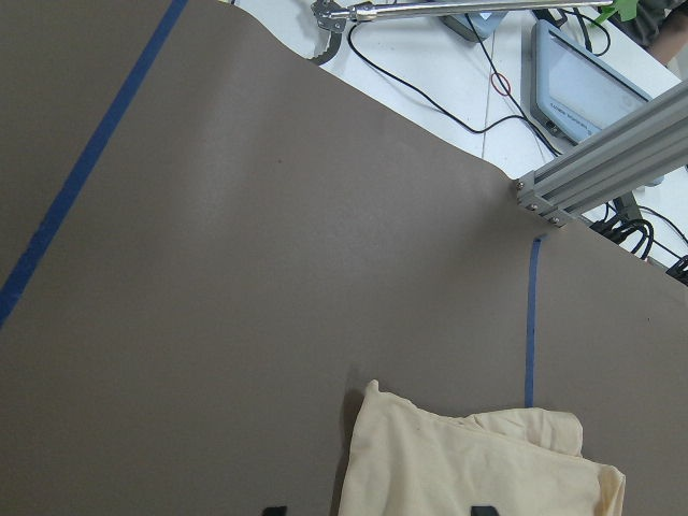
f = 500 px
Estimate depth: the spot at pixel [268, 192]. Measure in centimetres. I'd estimate 38.6 centimetres.
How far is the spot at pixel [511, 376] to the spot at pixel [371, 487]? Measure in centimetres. It's about 17.3 centimetres.
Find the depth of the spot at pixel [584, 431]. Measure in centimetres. 46.5 centimetres.
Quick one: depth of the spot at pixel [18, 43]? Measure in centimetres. The spot at pixel [18, 43] sits about 33.1 centimetres away.
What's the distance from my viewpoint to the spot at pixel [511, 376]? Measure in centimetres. It's roughly 44.4 centimetres from the lens.
